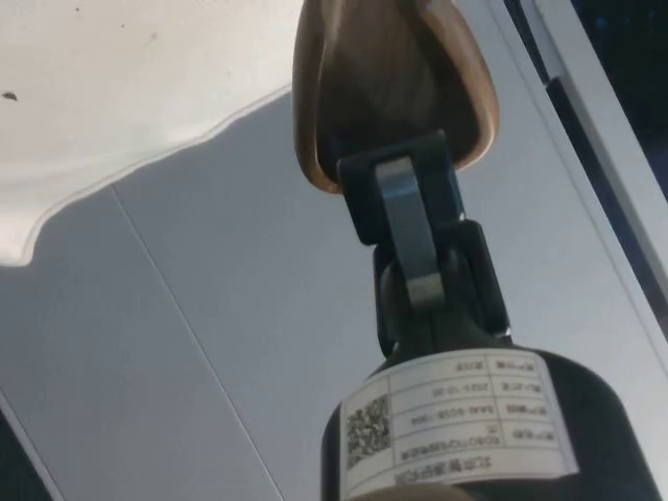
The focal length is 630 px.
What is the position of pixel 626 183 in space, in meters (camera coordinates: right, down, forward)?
(0.754, -0.204, 1.660)

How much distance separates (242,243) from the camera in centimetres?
115.9

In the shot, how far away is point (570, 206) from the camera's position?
3.960 ft

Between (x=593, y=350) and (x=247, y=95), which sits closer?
(x=247, y=95)

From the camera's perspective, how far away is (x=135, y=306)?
1.17 metres

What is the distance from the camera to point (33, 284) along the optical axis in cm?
115.1

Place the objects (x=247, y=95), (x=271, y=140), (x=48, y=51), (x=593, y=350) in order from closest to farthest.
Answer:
(x=48, y=51) < (x=247, y=95) < (x=271, y=140) < (x=593, y=350)

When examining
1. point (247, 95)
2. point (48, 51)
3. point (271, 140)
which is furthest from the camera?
point (271, 140)

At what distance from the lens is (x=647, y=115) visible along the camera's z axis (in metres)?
2.12

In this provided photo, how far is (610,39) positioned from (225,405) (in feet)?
5.65

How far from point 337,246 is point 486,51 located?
0.44 m

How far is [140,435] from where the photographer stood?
1.23 meters

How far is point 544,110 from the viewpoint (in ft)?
3.83

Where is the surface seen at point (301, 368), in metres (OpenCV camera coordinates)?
(-0.067, 0.205, 1.216)

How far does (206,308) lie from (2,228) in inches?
25.78

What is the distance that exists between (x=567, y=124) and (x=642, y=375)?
713 millimetres

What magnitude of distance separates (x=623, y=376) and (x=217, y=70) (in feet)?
3.71

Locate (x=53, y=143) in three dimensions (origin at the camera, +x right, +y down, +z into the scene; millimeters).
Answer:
(-185, -78, 420)

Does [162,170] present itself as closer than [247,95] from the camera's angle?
No

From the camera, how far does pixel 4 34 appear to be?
0.26 meters

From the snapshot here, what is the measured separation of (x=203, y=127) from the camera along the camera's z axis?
580mm

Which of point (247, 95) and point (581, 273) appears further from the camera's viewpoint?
point (581, 273)

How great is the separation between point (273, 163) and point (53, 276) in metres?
0.45
